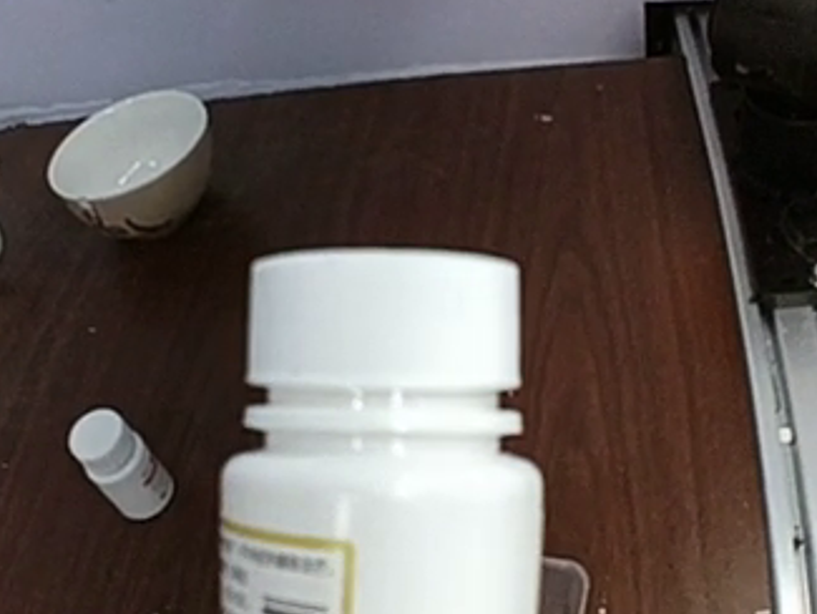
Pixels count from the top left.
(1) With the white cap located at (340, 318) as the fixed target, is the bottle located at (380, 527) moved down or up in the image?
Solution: up
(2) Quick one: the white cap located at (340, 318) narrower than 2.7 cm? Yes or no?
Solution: yes
